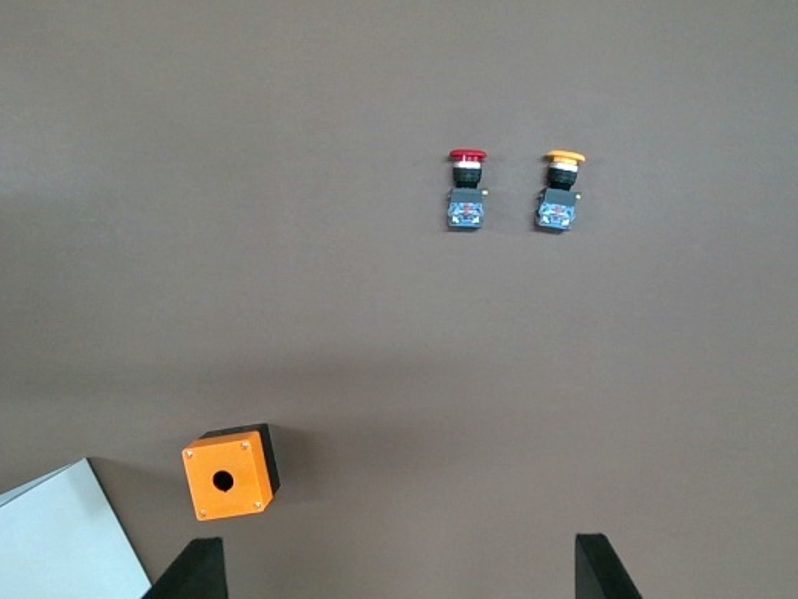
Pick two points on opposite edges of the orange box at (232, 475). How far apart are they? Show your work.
Actual size ≈ 8.8 cm
Edge pixels: (223, 430), (240, 515)
Size in the image = √((240 − 223)² + (515 − 430)²) = 87 px
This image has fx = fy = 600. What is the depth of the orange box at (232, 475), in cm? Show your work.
Depth = focal length × actual size / size in the image = 600 × 8.8 / 87 = 60.7 cm
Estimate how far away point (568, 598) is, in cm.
68.7
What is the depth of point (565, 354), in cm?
64.9
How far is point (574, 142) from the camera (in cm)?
61.8
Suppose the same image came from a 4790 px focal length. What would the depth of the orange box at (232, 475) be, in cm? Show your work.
Depth = focal length × actual size / size in the image = 4790 × 8.8 / 87 = 484.5 cm
